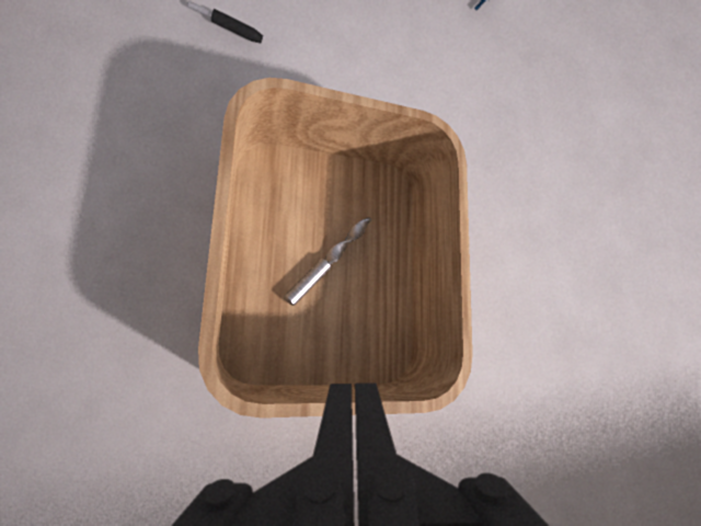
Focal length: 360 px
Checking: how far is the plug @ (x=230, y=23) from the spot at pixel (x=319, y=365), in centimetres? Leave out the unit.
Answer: 25.5
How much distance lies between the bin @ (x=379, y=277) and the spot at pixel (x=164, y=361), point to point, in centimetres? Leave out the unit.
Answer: 15.2
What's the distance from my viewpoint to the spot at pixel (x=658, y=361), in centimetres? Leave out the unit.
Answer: 34.5
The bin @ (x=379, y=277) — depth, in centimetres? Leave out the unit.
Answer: 27.3
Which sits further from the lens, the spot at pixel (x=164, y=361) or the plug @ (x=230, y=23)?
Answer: plug @ (x=230, y=23)
